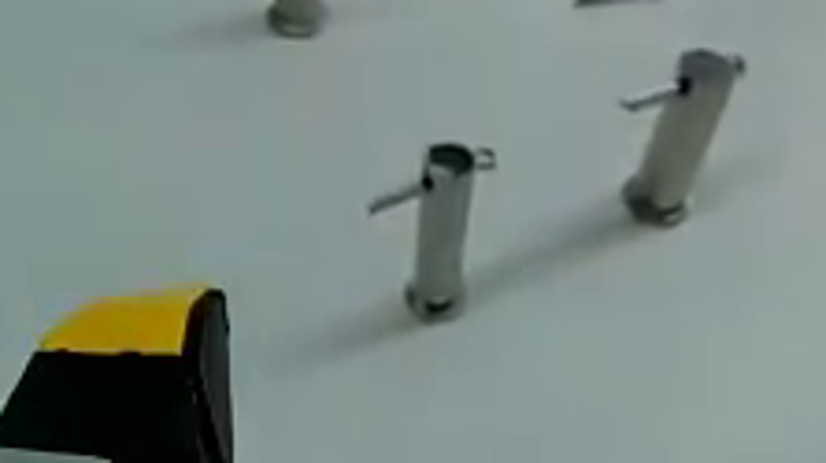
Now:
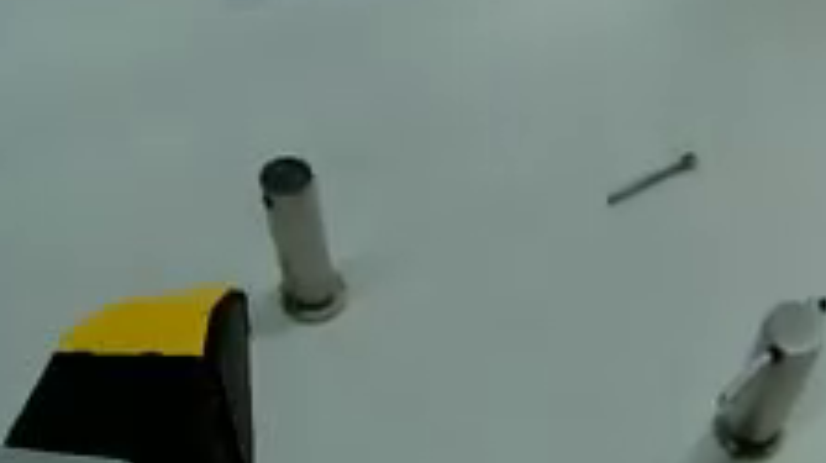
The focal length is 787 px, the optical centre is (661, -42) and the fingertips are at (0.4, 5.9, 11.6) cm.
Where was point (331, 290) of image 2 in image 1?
[315, 16]
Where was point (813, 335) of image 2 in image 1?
[724, 85]
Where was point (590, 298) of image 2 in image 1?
[540, 70]
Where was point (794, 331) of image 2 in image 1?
[706, 76]
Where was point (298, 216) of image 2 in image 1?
out of view
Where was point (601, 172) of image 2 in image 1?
out of view
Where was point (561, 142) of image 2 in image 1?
out of view
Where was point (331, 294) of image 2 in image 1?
[314, 19]
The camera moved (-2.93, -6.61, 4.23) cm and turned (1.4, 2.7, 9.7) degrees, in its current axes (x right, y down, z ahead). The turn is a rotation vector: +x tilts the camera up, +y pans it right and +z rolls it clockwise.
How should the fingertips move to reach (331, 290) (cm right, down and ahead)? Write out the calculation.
Match in image 1: (315, 16)
Lens distortion: too large to triangulate
Depth ~ 24.8 cm
Right of the camera ~ -11.9 cm
Down from the camera ~ 12.0 cm
Offset = (right, down, depth) - fingertips = (-11.9, 12.0, 24.8) - (0.4, 5.9, 11.6) = (-12.3, 6.1, 13.2) cm
Between the fingers? no
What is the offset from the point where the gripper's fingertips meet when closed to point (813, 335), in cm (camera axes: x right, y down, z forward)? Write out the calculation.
Match in image 1: (724, 85)
Lens distortion: too large to triangulate
Depth ~ 20.4 cm
Right of the camera ~ 4.3 cm
Down from the camera ~ 10.8 cm
Offset = (right, down, depth) - fingertips = (4.3, 10.8, 20.4) - (0.4, 5.9, 11.6) = (3.9, 4.9, 8.8) cm
Between the fingers? no
